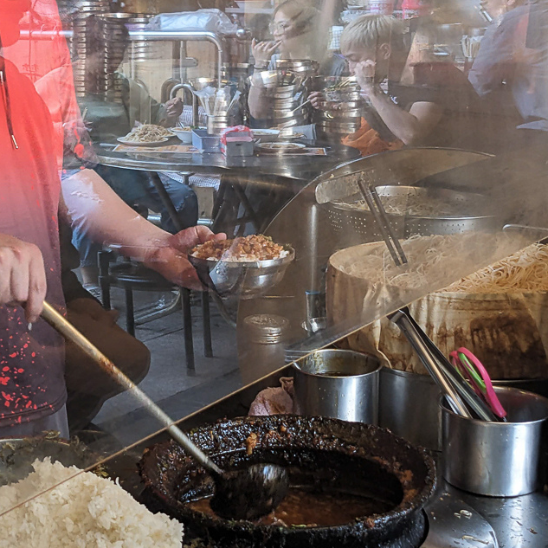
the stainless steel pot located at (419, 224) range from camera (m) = 1.68
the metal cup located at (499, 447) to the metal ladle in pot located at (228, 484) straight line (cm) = 39
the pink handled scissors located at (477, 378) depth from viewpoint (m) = 1.71
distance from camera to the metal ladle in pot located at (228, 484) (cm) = 149
